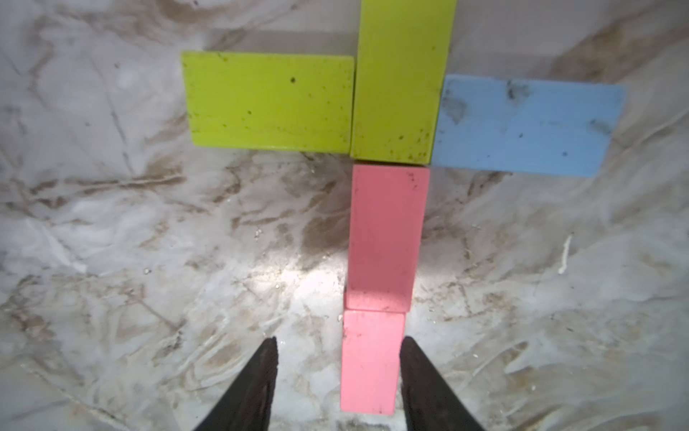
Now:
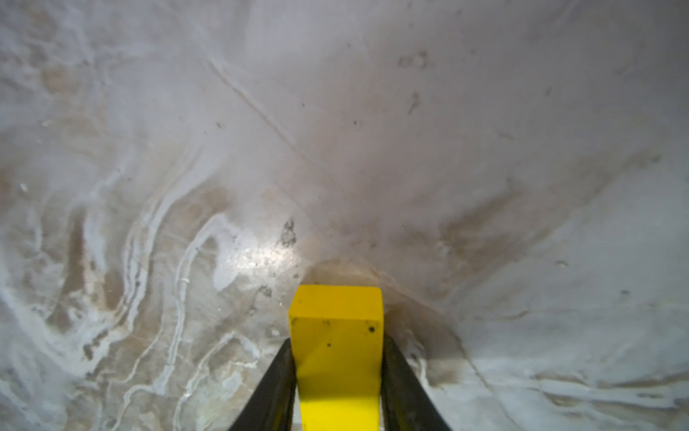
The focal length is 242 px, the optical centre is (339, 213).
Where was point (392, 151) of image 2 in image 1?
out of view
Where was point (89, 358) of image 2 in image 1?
out of view
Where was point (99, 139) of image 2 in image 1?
[610, 382]
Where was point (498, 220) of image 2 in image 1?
out of view
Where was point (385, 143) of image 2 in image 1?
out of view
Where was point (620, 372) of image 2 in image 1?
out of view
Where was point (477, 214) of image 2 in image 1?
out of view
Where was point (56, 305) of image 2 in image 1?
out of view
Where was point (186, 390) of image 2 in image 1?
out of view
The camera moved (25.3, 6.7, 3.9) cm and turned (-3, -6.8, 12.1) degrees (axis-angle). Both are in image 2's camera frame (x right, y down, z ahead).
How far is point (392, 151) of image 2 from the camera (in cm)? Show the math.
Match in image 1: out of view, so can't triangulate
Depth by eye ≈ 7.0 cm
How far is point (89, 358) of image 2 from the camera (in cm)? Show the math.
Match in image 1: out of view, so can't triangulate
Depth by eye ≈ 11.5 cm
